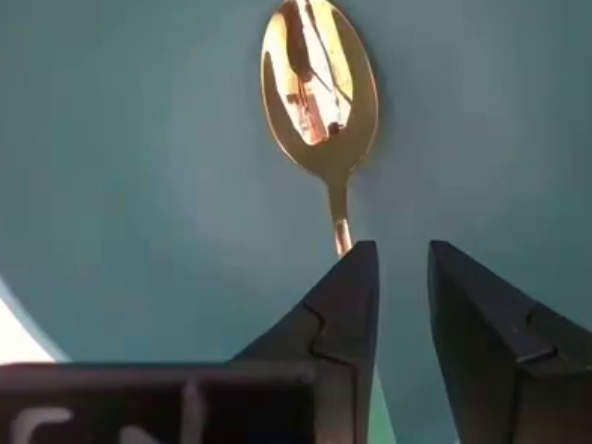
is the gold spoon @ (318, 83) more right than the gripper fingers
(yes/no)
No
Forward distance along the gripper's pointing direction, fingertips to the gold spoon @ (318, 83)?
5.9 cm
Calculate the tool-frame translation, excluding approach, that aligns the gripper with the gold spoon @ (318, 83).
2.5 cm to the left, 2.9 cm up
